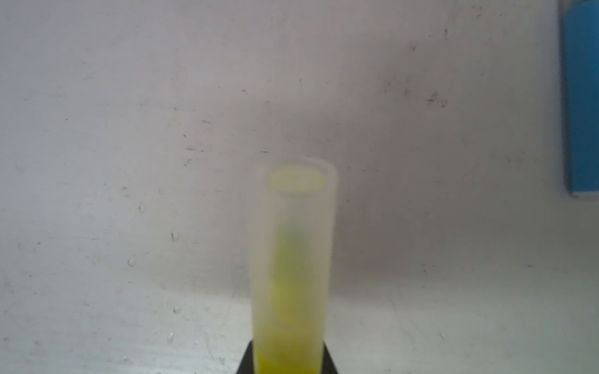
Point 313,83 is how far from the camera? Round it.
0.15 m
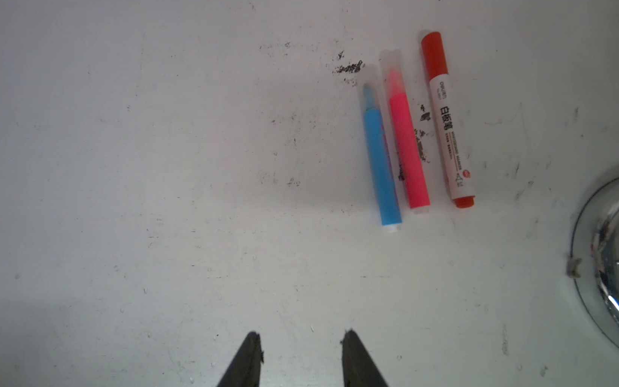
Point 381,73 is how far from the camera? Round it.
0.24 m
